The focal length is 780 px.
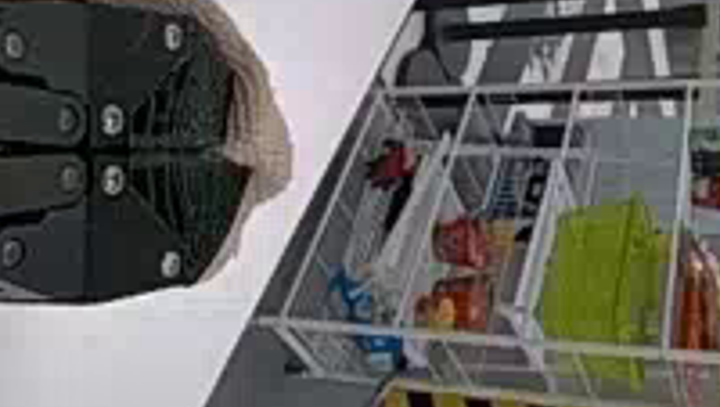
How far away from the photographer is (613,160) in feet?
6.812

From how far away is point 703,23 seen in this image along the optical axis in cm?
229.6

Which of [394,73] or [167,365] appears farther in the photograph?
[394,73]

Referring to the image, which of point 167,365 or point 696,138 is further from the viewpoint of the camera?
point 696,138

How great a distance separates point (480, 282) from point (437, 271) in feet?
0.338

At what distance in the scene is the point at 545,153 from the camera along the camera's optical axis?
210.1 centimetres

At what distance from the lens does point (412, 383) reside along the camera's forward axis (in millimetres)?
1843

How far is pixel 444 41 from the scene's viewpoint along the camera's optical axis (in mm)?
2561

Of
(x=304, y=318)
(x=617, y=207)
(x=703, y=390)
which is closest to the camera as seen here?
(x=703, y=390)

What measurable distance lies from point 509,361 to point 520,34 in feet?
3.421

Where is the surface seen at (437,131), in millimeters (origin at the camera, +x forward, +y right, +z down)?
(2457, 248, -227)

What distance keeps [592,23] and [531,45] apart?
1.074 metres

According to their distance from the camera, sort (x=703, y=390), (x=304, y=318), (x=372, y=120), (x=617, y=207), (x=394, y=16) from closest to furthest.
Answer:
(x=394, y=16) < (x=703, y=390) < (x=617, y=207) < (x=304, y=318) < (x=372, y=120)

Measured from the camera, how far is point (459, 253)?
1.725 m

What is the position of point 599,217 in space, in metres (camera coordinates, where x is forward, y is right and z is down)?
(1.624, 0.512, 0.033)

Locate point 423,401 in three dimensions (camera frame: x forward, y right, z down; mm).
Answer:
(2330, 192, 574)

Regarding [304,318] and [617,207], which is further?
[304,318]

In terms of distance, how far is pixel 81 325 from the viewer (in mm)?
444

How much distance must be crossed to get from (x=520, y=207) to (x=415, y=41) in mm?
655

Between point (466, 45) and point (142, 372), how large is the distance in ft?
7.981

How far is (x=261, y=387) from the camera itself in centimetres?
188.3

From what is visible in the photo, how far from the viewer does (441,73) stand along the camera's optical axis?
8.467 feet

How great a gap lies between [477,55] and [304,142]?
235.7cm
